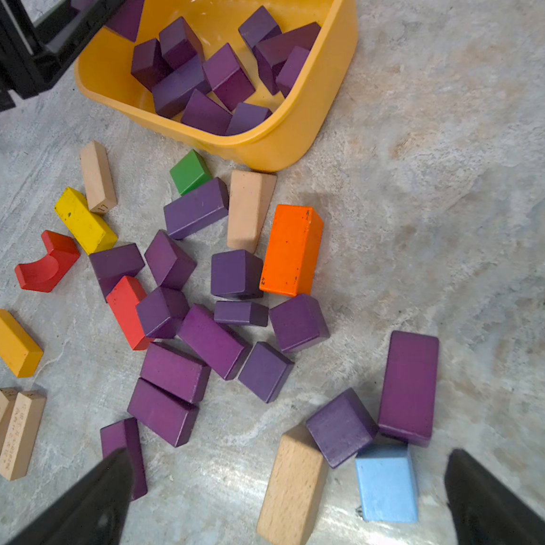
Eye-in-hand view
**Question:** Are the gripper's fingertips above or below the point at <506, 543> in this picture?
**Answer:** above

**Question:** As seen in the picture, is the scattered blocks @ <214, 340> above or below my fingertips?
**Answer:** above

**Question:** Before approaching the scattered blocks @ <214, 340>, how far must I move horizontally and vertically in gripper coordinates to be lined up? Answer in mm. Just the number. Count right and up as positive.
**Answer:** (-69, -68)

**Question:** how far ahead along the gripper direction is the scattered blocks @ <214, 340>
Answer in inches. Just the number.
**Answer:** 6.0

